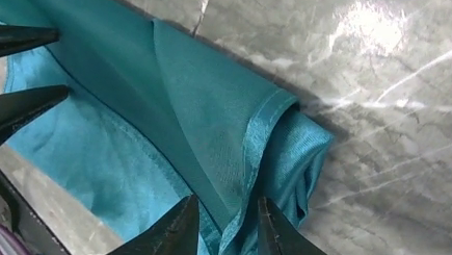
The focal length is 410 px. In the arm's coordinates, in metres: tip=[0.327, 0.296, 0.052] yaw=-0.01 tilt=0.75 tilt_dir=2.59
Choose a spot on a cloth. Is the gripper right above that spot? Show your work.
Cloth: pixel (164, 120)
Where the gripper would land: (247, 192)
Error right in the picture ≈ -0.065 m
Error up in the picture ≈ 0.006 m
Picture right, in the arm's axes = (cos(yaw), sin(yaw)) = (cos(-0.01), sin(-0.01)) = (1.000, -0.010)
Picture up, in the arm's axes = (-sin(yaw), cos(yaw)) = (0.010, 1.000)
Move = error right * picture right + error up * picture up = -0.065 * (1.000, -0.010) + 0.006 * (0.010, 1.000) = (-0.065, 0.007) m
Goal = tip + move = (0.327, 0.296) + (-0.065, 0.007) = (0.262, 0.303) m
Length of the move = sqrt((-0.065)^2 + 0.007^2) = 0.065 m
Lined up (within 0.02 m)? 0.065 >= 0.02, so no
